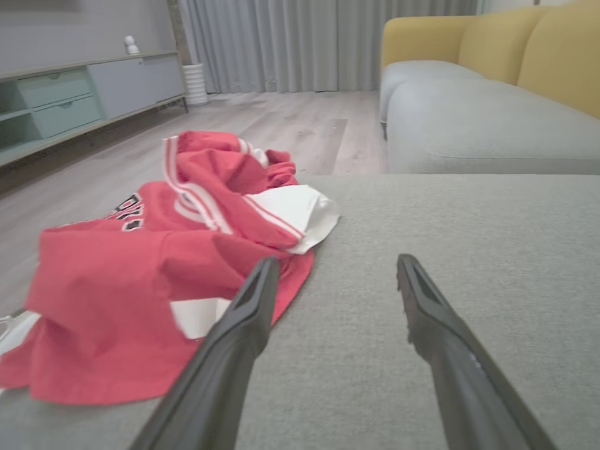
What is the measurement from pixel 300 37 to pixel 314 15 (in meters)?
0.258

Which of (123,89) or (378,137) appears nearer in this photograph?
(378,137)

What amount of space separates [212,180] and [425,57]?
2.855 m

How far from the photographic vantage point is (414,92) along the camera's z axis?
121.1cm

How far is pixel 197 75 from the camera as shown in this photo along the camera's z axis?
3.134 metres

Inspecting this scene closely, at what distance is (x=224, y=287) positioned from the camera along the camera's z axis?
0.767 feet

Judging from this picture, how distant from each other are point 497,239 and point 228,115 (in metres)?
2.749

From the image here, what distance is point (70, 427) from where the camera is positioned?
7.85 inches

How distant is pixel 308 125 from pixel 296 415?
224.7 cm

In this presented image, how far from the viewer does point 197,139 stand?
1.127 ft

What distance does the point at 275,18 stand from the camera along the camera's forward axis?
339.0 centimetres

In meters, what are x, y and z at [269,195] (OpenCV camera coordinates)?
(-0.029, -0.030, 0.313)

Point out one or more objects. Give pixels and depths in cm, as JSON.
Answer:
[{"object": "room before grey curtains", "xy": [311, 43], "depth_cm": 344.1}, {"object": "garment", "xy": [143, 268], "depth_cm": 21.2}, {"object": "low TV cabinet", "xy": [36, 106], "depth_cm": 166.8}]

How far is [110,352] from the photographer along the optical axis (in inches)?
9.43

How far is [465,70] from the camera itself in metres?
1.770

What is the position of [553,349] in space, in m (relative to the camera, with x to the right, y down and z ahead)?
(0.170, 0.084, 0.180)

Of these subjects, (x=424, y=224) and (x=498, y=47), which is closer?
(x=424, y=224)

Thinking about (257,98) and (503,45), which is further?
(257,98)
